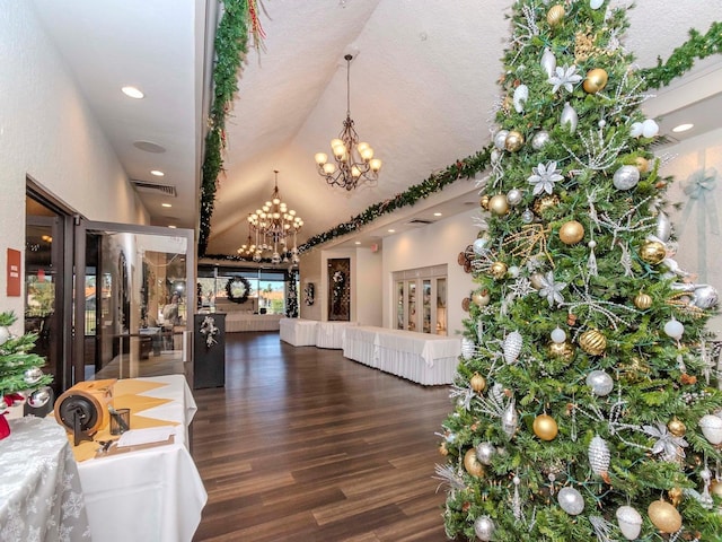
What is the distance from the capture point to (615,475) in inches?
49.9

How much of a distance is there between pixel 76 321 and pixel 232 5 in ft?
9.15

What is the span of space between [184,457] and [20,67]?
220cm

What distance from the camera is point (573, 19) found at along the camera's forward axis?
1.56 m

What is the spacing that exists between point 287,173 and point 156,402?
748cm

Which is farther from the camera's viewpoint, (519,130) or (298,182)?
(298,182)

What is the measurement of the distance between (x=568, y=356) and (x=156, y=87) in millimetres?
3252

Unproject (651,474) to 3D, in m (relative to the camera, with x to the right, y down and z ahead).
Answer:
(1.03, 0.72, 1.21)

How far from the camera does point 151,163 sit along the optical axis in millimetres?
4277

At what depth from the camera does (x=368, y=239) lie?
9.34 metres

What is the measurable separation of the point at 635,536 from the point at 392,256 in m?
7.82

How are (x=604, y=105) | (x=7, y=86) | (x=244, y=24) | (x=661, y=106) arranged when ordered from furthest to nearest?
1. (x=661, y=106)
2. (x=244, y=24)
3. (x=7, y=86)
4. (x=604, y=105)

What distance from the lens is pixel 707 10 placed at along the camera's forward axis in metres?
2.55

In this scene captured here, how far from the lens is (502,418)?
1.54 m

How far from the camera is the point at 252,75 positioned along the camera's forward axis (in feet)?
12.4

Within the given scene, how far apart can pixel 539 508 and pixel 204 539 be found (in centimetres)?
190

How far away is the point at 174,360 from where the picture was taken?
3529mm

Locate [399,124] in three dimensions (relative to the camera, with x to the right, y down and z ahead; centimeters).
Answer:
(61, -228, 536)

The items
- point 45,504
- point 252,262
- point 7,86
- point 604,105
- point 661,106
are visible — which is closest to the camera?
point 45,504

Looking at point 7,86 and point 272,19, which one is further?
point 272,19

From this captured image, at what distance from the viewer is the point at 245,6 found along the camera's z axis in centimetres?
229

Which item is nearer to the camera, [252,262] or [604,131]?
[604,131]

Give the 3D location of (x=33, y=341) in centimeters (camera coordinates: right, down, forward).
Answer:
(-111, 24, 116)
